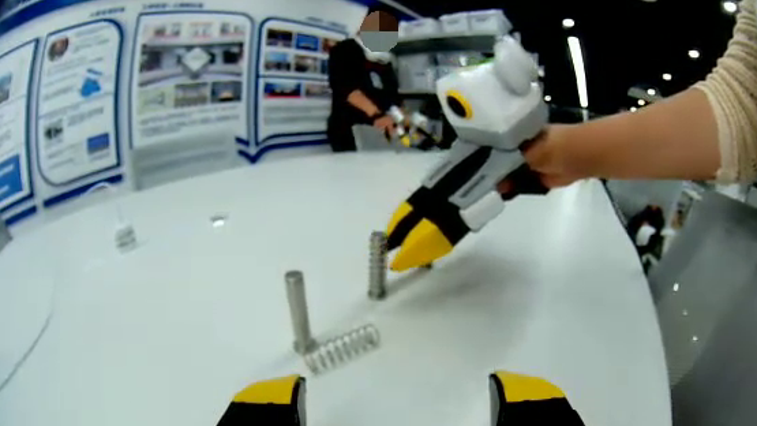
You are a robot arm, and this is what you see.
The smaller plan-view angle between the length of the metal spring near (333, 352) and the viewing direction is 51°.
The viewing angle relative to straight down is 72°.
